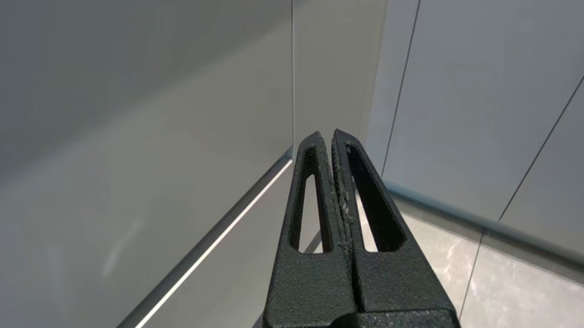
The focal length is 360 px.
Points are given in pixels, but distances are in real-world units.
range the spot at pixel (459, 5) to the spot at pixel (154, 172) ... 24.9 inches
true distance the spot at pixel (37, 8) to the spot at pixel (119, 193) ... 6.2 inches
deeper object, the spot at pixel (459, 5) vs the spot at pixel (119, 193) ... the spot at pixel (459, 5)
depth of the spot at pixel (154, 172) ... 13.8 inches
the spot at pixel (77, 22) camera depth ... 9.7 inches
